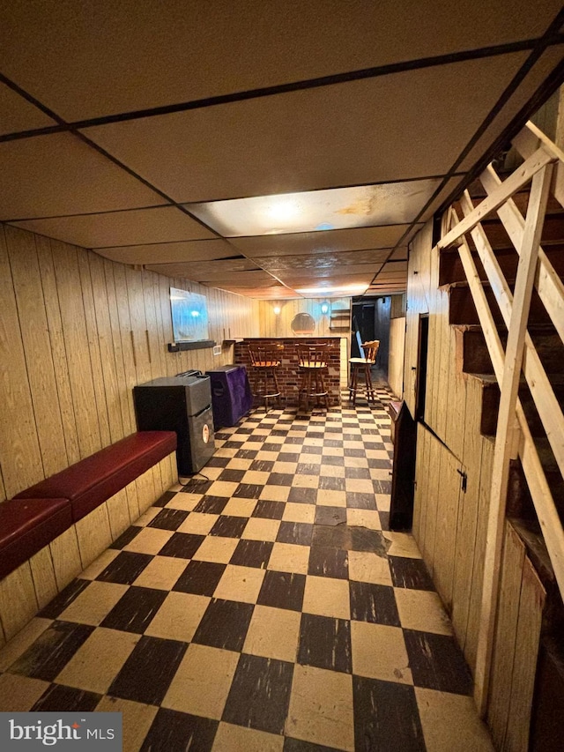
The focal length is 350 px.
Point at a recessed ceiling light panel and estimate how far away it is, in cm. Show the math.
Pixel: (316, 210)
Edges: (193, 213), (431, 194)
Span in the image = √((431 − 193)² + (213 − 194)²) = 239 px
Actual span ≈ 115.2 cm
Depth = focal length × actual span / span in the image = 350 × 115.2 / 239 = 168.7 cm
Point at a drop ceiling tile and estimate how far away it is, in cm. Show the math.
Pixel: (314, 134)
Edges: (109, 152), (493, 102)
Span in the image = √((493 − 109)² + (152 − 102)²) = 387 px
Actual span ≈ 124.0 cm
Depth = focal length × actual span / span in the image = 350 × 124.0 / 387 = 112.1 cm
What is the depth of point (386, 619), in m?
1.583
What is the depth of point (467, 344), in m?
1.368
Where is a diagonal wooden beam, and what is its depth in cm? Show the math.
Pixel: (507, 423)
Edges: (480, 710), (546, 163)
Span in the image = √((546 − 480)² + (710 − 163)²) = 551 px
Actual span ≈ 174.7 cm
Depth = focal length × actual span / span in the image = 350 × 174.7 / 551 = 111.0 cm
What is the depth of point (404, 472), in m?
2.175
